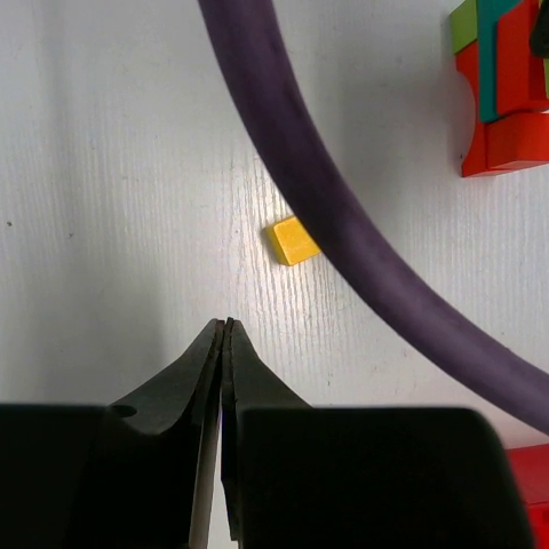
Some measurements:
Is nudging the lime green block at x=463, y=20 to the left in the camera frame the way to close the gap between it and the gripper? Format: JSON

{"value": "yes"}

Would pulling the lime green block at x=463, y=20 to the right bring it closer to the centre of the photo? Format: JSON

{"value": "no"}

